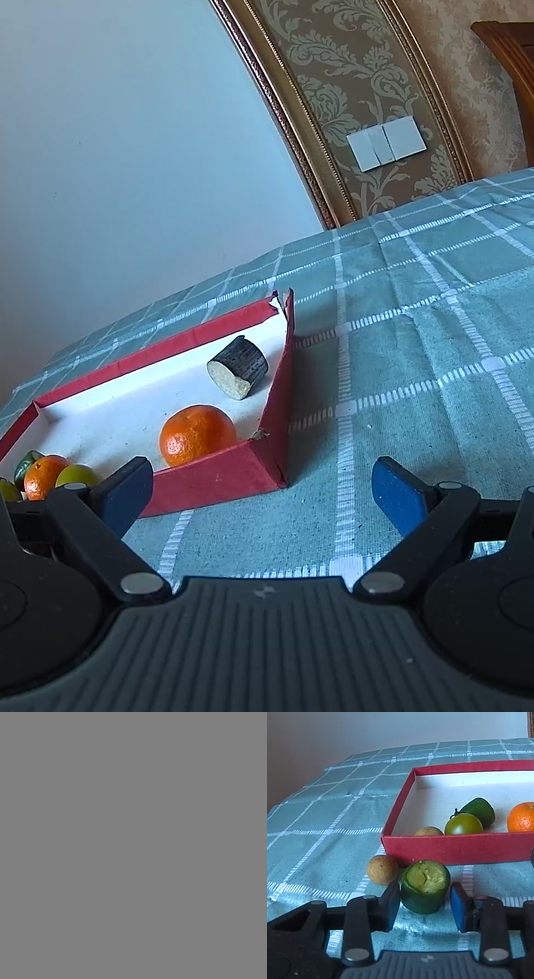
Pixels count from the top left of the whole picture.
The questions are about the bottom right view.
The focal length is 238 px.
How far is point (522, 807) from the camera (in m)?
0.20
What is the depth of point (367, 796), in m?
0.38
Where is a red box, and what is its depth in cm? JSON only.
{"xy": [497, 847], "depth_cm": 18.8}
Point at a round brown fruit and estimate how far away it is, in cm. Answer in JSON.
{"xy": [382, 868], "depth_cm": 18.7}
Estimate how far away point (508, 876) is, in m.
0.19
